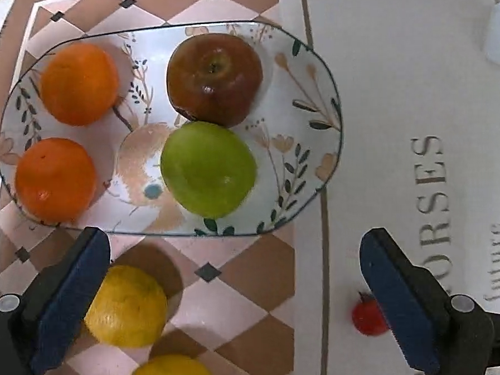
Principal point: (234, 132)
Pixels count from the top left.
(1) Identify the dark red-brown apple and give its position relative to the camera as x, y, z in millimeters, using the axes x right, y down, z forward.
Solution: [-12, -38, 203]
